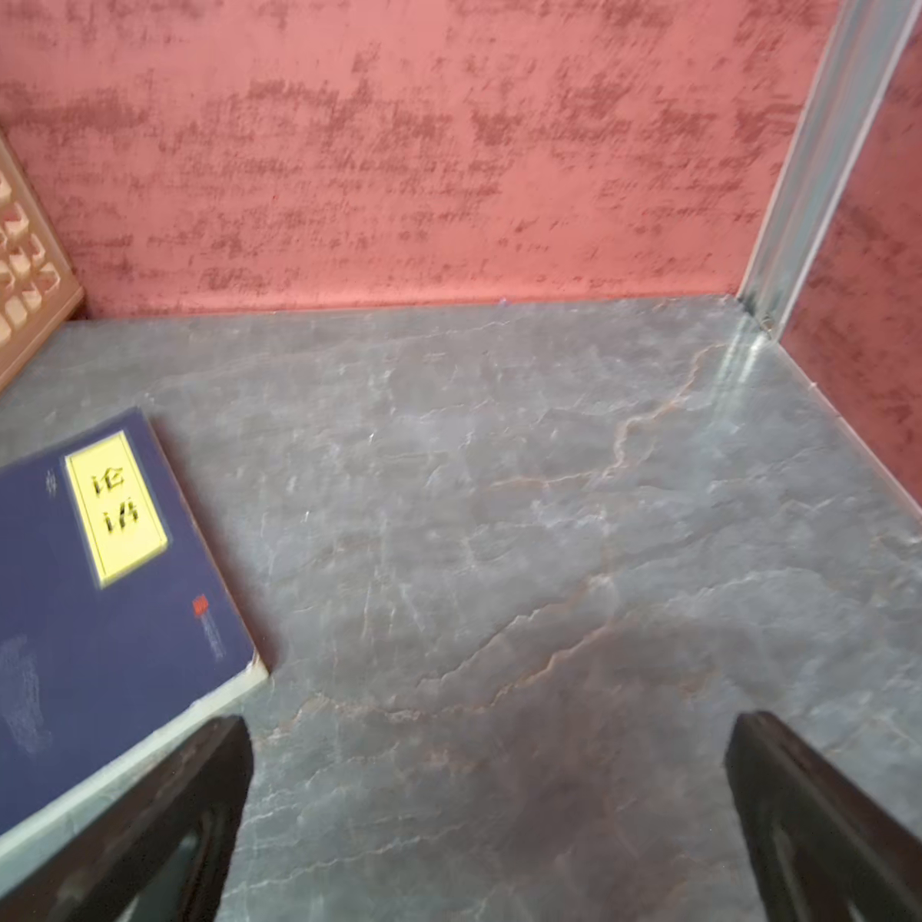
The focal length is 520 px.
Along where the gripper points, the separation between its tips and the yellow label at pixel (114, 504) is 16.2 centimeters.
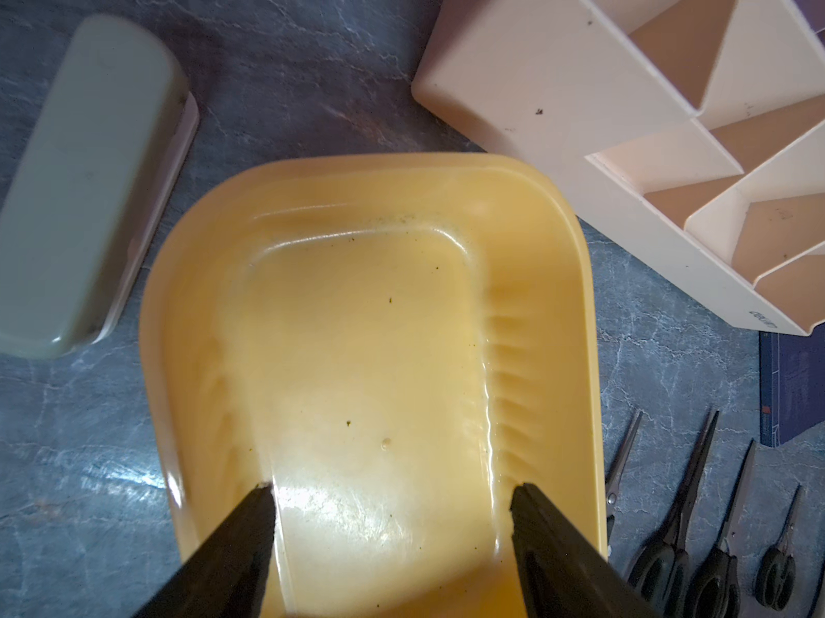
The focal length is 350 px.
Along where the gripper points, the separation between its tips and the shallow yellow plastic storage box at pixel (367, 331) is 9.5 centimeters.
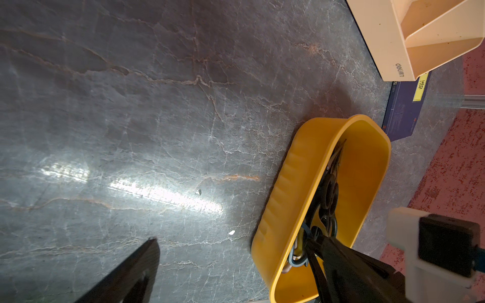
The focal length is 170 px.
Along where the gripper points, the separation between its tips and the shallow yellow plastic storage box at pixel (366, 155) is 17.6 centimeters.
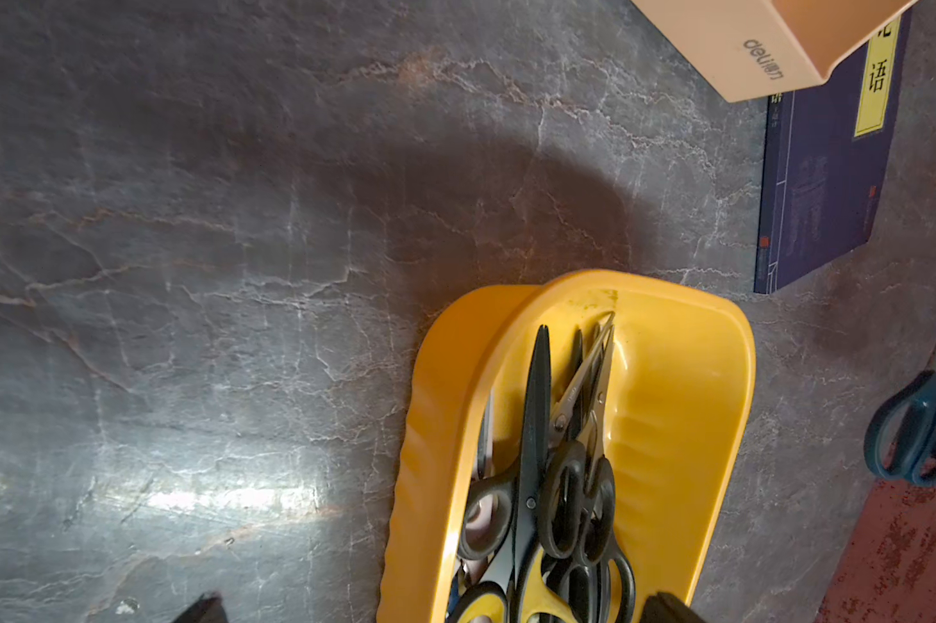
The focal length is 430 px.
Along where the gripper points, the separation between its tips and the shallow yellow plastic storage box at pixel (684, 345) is 13.3 centimeters.
